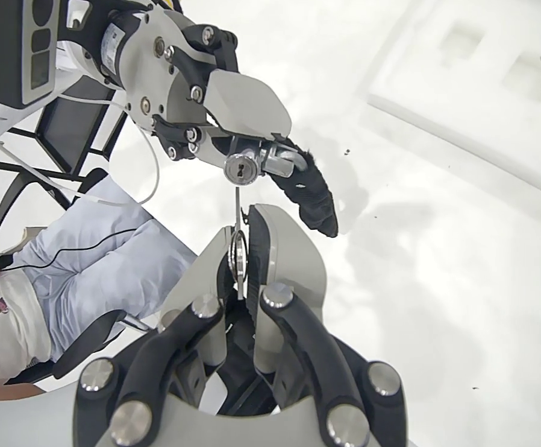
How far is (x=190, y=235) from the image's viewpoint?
553mm

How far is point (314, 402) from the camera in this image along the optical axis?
2.50 inches

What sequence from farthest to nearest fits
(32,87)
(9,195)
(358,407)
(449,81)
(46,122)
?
(46,122) → (9,195) → (449,81) → (32,87) → (358,407)

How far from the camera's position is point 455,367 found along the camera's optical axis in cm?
38.6

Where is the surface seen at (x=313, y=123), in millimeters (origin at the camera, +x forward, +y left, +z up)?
(469, -66, 161)

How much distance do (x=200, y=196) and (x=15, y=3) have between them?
1.465ft

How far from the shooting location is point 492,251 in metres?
0.377

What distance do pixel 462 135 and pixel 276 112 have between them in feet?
0.995

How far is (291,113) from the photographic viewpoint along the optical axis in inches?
19.01

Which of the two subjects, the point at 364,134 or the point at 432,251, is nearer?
the point at 432,251

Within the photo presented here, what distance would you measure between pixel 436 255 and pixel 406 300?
0.075 meters

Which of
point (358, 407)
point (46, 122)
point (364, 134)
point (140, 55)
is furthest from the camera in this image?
point (46, 122)

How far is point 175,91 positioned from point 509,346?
0.478 metres

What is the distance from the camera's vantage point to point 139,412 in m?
0.056

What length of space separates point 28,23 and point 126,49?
3.25 inches

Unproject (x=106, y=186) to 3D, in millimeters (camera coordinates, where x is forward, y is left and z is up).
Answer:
(753, 455, 100)

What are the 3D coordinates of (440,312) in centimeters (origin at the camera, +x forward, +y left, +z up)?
(39.7, -23.1, -12.2)

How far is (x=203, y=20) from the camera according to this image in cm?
54.8

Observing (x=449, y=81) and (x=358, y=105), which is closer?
(x=449, y=81)

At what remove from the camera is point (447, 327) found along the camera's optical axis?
39.2 cm

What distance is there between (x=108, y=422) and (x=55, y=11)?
0.179 meters

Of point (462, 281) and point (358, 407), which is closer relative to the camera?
point (358, 407)

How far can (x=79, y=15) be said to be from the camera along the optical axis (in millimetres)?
184
